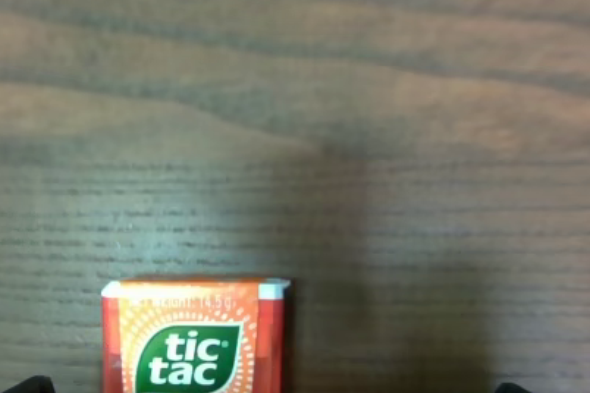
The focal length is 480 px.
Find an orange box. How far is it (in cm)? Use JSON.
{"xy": [192, 330], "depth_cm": 9.8}
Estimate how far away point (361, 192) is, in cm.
11.1
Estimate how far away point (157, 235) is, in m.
0.113
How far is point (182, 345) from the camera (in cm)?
9.8
